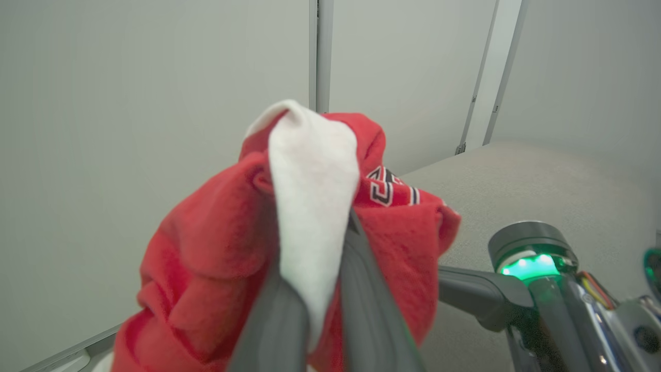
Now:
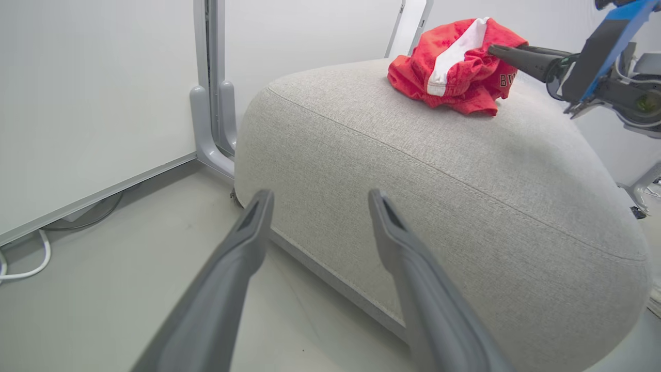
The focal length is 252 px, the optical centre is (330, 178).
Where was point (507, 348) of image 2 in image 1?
out of view
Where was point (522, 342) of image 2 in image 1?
out of view
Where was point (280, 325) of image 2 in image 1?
out of view
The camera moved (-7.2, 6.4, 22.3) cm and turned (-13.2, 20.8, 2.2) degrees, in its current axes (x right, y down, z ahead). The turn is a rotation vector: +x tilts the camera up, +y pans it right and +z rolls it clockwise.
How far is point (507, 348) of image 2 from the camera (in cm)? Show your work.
In image 1: out of view, so can't triangulate
Depth by eye ≈ 26.9 cm
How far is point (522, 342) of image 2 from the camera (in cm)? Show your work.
In image 1: out of view, so can't triangulate
Depth by eye ≈ 26.0 cm
